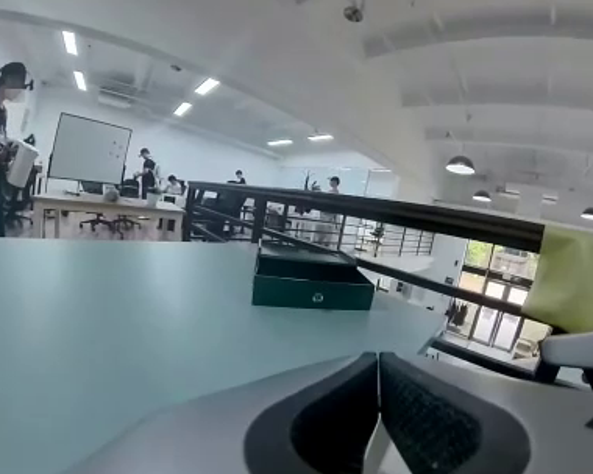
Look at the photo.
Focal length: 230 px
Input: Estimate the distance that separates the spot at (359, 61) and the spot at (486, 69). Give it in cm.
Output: It comes to 199.7 centimeters.
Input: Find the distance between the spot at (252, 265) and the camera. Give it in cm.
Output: The spot at (252, 265) sits about 68.7 centimeters away.
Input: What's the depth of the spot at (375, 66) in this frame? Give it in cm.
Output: That's 341.4 centimeters.
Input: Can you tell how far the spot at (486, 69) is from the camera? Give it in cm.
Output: 232.8 centimeters, roughly.
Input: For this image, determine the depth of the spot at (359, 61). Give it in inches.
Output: It's about 127.0 inches away.
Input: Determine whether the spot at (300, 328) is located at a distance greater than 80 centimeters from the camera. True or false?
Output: false
